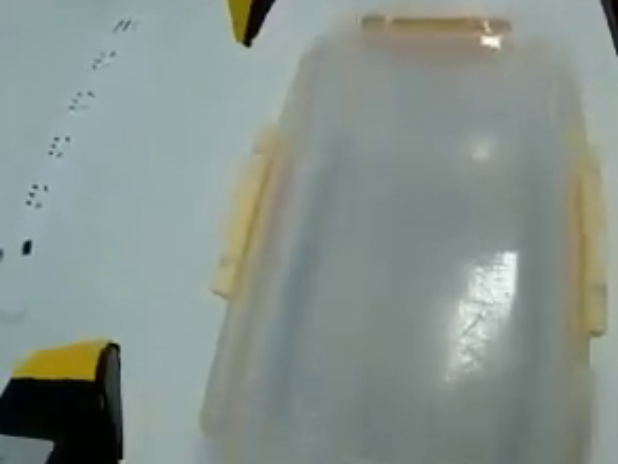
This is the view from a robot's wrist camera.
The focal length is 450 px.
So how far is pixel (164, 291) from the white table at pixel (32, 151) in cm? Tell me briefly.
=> About 19.5 cm apart.
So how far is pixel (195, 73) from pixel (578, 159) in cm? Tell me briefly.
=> About 24.8 cm apart.
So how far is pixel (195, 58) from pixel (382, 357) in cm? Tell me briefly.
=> About 23.6 cm apart.
